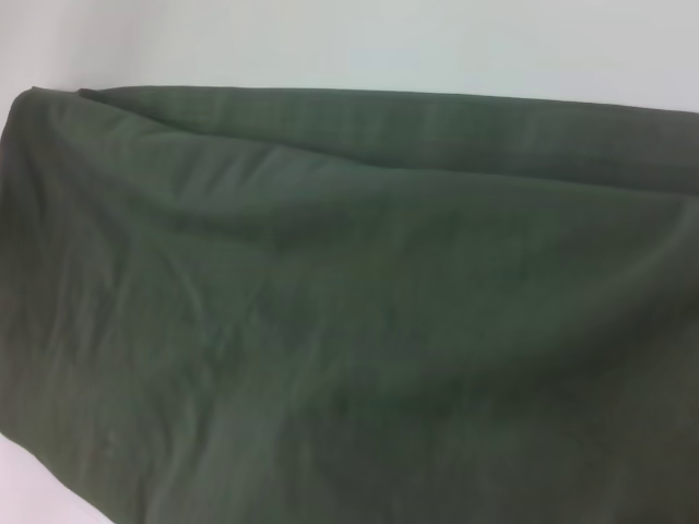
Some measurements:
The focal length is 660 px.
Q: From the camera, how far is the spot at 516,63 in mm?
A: 290 mm
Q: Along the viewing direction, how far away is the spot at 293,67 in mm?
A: 368 mm
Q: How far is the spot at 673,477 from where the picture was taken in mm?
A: 217 mm
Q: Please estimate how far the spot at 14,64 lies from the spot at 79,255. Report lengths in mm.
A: 238 mm
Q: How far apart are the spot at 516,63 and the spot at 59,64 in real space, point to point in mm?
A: 380 mm
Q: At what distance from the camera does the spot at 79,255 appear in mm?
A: 422 mm
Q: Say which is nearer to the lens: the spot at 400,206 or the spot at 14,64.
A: The spot at 400,206
